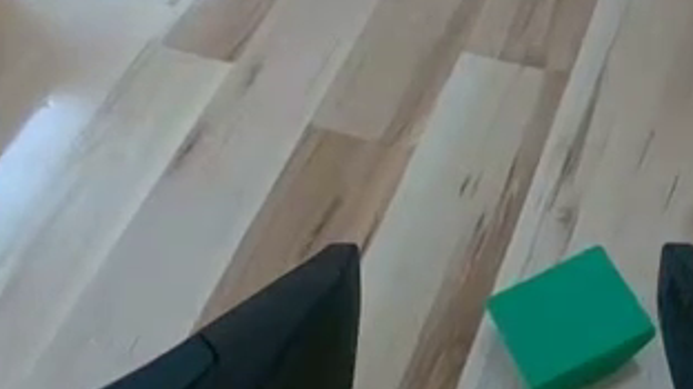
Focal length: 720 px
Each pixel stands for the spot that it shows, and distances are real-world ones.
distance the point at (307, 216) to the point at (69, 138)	0.107 metres
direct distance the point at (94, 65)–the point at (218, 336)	0.264 metres
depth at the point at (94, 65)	0.315 metres
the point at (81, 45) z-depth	0.323 metres
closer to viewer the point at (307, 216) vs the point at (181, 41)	the point at (307, 216)
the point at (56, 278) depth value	0.265 metres
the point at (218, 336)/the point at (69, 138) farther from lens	the point at (69, 138)
